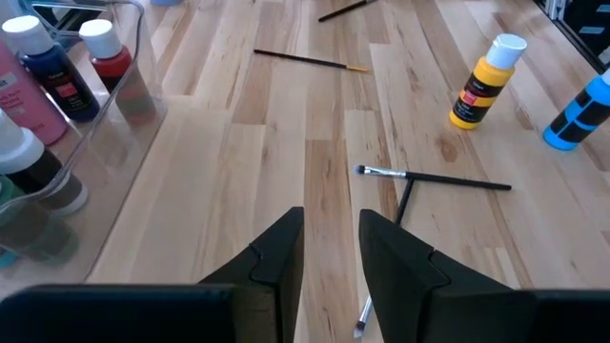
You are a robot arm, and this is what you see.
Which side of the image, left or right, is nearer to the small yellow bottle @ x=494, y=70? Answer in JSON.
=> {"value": "right"}
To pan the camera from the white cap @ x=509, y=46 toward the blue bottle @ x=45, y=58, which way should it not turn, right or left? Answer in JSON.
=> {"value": "right"}
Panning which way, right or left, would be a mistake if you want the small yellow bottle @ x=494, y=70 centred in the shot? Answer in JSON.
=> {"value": "left"}
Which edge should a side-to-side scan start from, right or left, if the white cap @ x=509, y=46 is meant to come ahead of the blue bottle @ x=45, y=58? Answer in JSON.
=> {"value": "right"}
